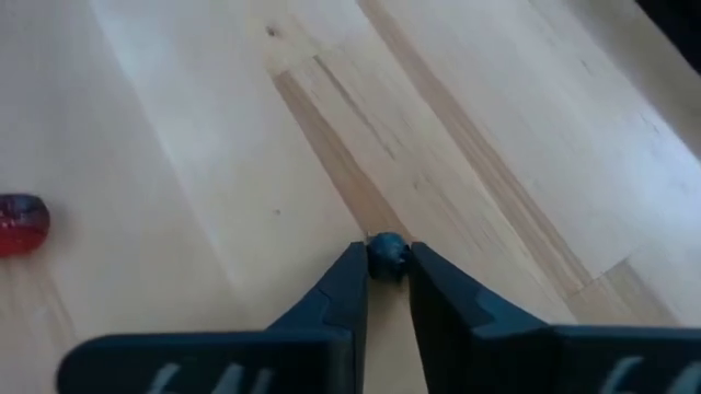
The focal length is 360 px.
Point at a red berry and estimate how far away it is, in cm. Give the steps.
Pixel: (22, 222)
Endpoints: (25, 194), (25, 254)
Apparent size = 254 - 194 = 60 px
Actual size ≈ 1.8 cm
Distance from the camera = focal length × actual size / apparent size = 360 × 1.8 / 60 = 10.8 cm
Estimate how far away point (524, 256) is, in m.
0.115
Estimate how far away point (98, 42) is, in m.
0.128
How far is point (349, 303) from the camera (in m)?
0.068
